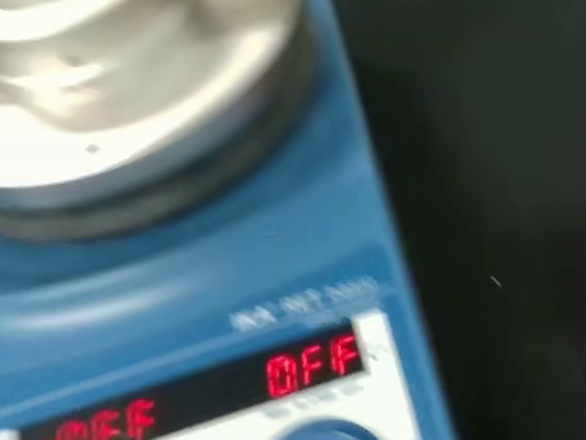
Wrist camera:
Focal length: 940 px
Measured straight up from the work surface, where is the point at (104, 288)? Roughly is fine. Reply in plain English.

It's 5 cm up.

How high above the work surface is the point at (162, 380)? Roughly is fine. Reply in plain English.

It's 5 cm up.

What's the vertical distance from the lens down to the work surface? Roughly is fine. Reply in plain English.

It's 27 cm up.

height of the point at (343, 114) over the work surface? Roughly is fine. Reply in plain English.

Its height is 6 cm.

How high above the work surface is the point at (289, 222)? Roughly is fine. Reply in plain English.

Its height is 6 cm.

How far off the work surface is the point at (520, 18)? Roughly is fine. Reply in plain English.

Its height is 0 cm.

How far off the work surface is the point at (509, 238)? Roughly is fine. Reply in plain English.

It's 0 cm up.

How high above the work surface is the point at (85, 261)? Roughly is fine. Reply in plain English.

Its height is 6 cm.

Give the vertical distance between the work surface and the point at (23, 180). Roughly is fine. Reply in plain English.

Its height is 9 cm.

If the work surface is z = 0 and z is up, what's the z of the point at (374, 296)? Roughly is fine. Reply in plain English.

Its height is 5 cm.

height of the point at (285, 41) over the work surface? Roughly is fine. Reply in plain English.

Its height is 8 cm.

